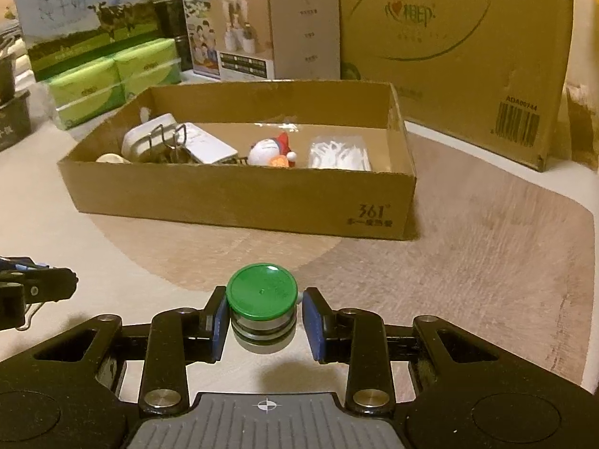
<question>Which of the figurine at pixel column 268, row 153 or the green lid has the larger y coordinate if y increases upward in the image? Return JSON.</question>
<answer>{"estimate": "the figurine"}</answer>
<question>With y measured upward from the image's bottom edge, which of the figurine or the green lid comes first when sorting by y ascending? Return JSON.</question>
<answer>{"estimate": "the green lid"}</answer>
<question>If a depth cutoff kept only the closer of the figurine and the green lid, would the figurine be cut out? Return JSON.</question>
<answer>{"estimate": "yes"}</answer>
